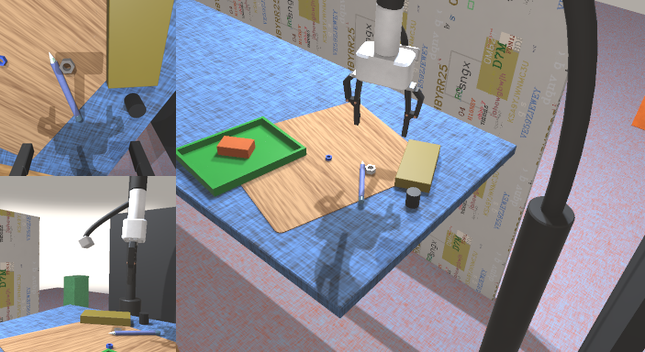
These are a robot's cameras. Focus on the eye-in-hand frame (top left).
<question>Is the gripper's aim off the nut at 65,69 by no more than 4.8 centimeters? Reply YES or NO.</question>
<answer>YES</answer>
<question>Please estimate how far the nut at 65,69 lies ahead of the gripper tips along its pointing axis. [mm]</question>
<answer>122 millimeters</answer>
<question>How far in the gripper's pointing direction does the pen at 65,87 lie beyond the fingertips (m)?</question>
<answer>0.115 meters</answer>
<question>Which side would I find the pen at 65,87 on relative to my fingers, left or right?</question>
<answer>Left</answer>
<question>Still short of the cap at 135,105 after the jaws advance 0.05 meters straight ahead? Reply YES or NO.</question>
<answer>YES</answer>
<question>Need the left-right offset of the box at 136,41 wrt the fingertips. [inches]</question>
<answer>2.7 inches to the right</answer>
